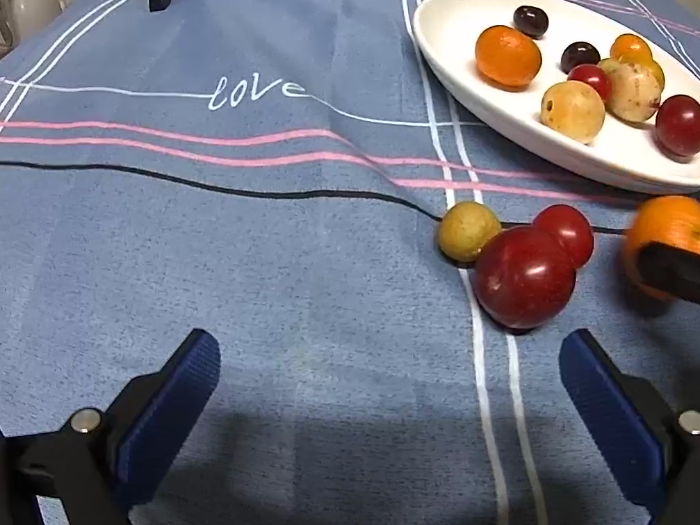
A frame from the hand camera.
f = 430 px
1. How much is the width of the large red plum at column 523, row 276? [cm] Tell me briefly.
3.7 cm
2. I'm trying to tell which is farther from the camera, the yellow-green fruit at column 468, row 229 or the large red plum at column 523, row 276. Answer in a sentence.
The yellow-green fruit is deeper.
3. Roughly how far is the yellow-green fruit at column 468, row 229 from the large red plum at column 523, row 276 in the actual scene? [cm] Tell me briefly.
Estimated: 3.4 cm.
